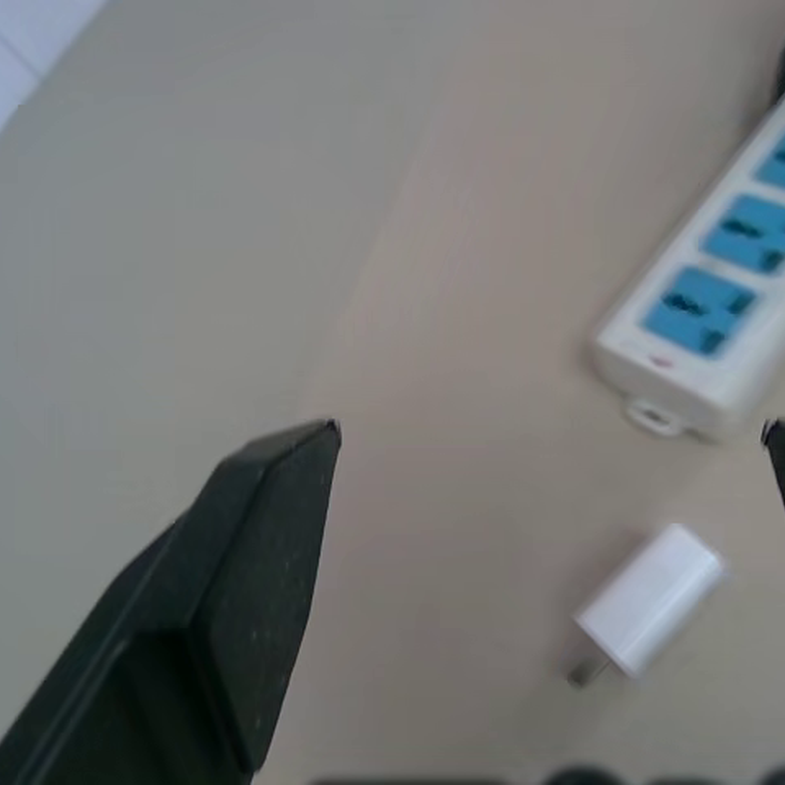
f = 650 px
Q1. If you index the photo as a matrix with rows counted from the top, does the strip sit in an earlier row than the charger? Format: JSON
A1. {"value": "yes"}

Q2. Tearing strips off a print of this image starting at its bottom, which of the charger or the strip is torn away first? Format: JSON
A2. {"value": "the charger"}

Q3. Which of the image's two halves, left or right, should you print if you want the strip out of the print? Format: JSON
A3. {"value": "left"}

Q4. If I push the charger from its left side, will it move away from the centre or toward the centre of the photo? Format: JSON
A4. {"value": "away from the centre"}

